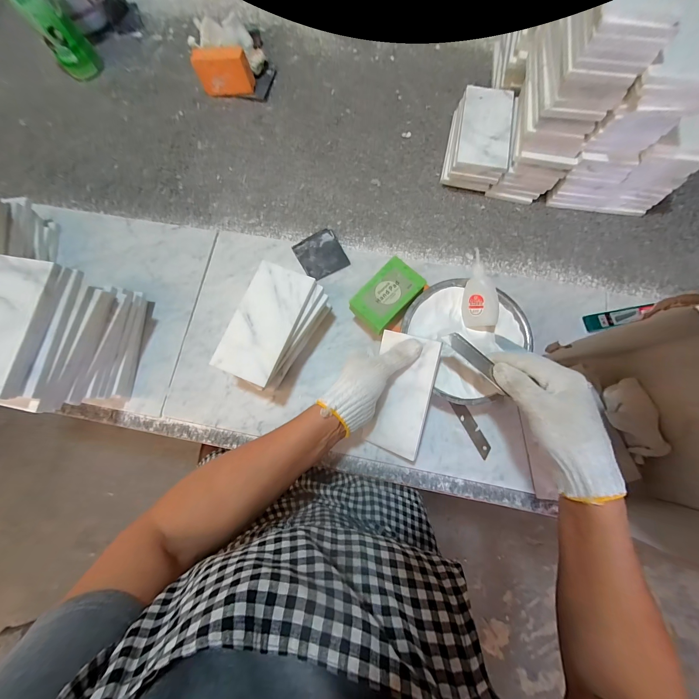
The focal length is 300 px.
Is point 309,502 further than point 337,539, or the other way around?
point 309,502

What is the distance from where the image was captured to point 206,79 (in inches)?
21.79

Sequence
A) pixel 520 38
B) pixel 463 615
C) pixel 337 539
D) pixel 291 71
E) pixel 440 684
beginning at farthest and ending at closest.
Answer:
pixel 291 71 > pixel 520 38 > pixel 337 539 > pixel 463 615 > pixel 440 684

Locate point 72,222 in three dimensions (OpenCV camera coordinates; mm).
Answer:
(-472, -217, 509)

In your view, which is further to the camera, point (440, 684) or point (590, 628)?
point (590, 628)

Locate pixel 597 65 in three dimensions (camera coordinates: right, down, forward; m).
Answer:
(0.275, -0.314, 0.330)

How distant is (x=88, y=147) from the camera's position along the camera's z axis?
0.559 m

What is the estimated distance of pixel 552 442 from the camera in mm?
273

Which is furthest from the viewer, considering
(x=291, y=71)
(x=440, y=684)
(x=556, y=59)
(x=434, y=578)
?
(x=291, y=71)

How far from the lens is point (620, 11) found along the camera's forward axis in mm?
296

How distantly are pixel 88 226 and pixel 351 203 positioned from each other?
1.462ft

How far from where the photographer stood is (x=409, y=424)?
36.8 centimetres

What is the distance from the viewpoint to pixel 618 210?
19.24 inches

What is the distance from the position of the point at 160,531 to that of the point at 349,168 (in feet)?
1.890

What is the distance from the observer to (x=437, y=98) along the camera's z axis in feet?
1.838

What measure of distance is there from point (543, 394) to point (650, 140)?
398 millimetres

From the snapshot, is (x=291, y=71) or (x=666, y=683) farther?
(x=291, y=71)

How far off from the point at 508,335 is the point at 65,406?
2.115 feet

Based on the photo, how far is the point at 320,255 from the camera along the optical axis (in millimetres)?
476

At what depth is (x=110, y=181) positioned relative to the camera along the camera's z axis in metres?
0.537

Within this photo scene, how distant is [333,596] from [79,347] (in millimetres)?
386

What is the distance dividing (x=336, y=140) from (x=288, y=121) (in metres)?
0.103

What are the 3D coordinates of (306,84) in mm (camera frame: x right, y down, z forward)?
(-84, -516, 581)
